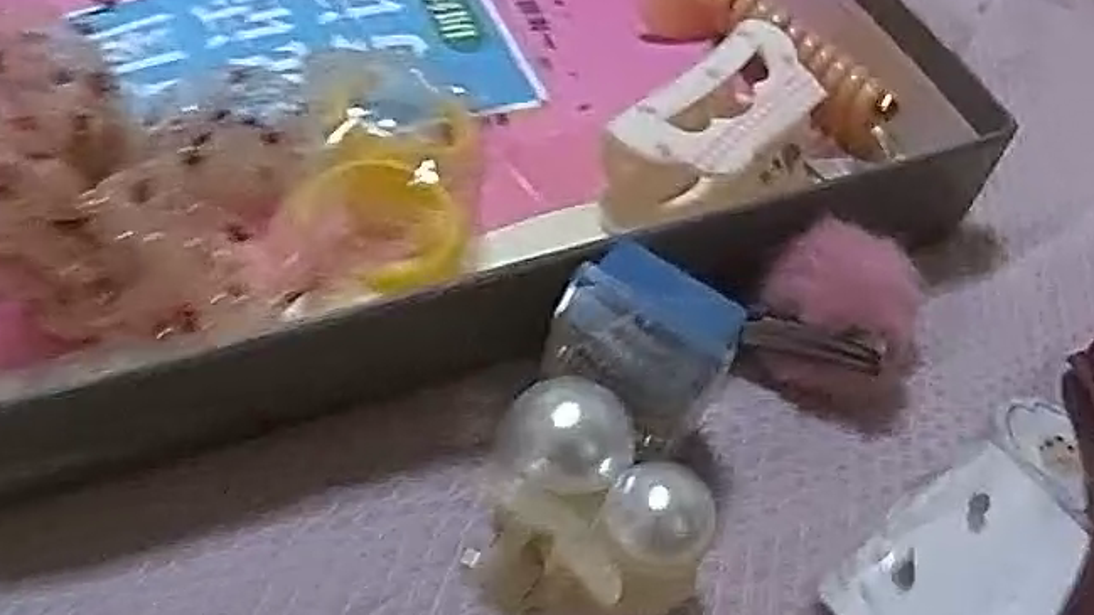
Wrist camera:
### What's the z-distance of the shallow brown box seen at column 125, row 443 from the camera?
~18.8 cm.

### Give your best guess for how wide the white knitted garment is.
White knitted garment not visible.

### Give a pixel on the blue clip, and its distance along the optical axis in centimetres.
column 656, row 326, 18.3 cm

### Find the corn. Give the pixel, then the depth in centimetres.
Corn not visible.

